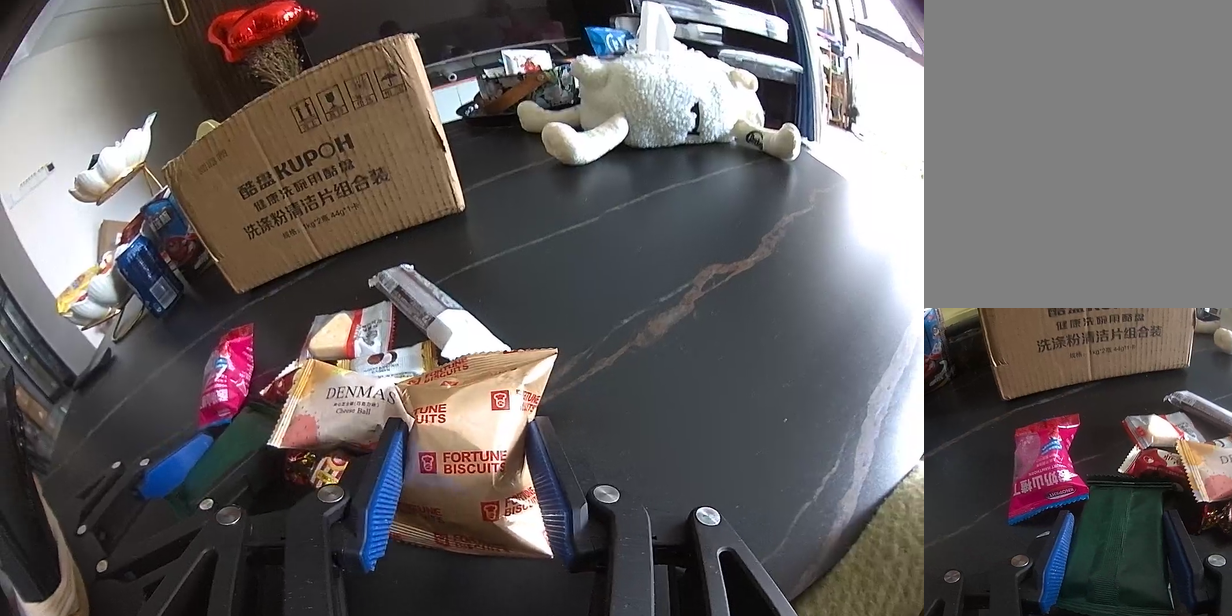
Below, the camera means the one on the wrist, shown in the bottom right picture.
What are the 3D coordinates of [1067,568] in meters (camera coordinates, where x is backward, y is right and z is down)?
(-0.098, -0.006, 0.047)

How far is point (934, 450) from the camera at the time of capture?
0.736 ft

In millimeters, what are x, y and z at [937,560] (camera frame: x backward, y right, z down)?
(-138, -103, 69)

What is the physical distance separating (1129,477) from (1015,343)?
0.168 meters

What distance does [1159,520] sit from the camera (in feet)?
0.380

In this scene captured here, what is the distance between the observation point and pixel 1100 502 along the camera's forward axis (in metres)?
0.133

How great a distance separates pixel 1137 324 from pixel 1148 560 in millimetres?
220

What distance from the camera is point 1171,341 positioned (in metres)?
0.229

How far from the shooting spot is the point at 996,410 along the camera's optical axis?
0.833 ft

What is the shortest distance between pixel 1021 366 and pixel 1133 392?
120 millimetres

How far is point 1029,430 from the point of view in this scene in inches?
6.94

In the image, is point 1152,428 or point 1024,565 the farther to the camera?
point 1152,428

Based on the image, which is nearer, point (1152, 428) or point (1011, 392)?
point (1152, 428)

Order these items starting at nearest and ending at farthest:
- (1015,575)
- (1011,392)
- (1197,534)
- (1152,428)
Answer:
(1015,575)
(1197,534)
(1152,428)
(1011,392)

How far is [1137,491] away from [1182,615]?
77 millimetres

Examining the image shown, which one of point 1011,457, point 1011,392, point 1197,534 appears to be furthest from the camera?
point 1011,392

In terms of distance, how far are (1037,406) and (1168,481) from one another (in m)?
0.162

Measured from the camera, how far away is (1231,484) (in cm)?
11.3

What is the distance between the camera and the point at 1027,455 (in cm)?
16.1

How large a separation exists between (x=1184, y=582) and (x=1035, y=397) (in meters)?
0.236

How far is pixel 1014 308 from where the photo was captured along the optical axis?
0.179m

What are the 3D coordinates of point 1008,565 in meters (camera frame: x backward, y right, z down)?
(-0.076, -0.026, 0.036)
